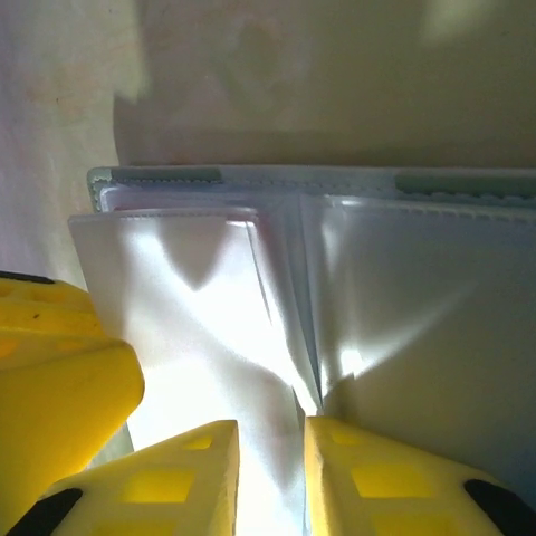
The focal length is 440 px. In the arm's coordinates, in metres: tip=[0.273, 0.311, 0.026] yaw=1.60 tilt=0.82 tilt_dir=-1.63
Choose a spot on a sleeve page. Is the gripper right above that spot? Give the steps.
Sleeve page: at (193, 324)
Spot straight below the gripper: (279, 434)
Error right in the image ~ -0.018 m
Error up in the image ~ 0.024 m
Image right, in the arm's axes = (cos(yaw), sin(yaw)) = (cos(1.60), sin(1.60)) = (-0.029, 1.000)
Image up, in the arm's axes = (-sin(yaw), cos(yaw)) = (-1.000, -0.029)
Move = error right * image right + error up * image up = -0.018 * (-0.029, 1.000) + 0.024 * (-1.000, -0.029) = (-0.023, -0.019) m
New position = tip + move = (0.273, 0.311) + (-0.023, -0.019) = (0.250, 0.292) m
Length of the move = sqrt((-0.023)**2 + (-0.019)**2) = 0.030 m
Lined up (within 0.02 m)? 0.030 >= 0.02, so no
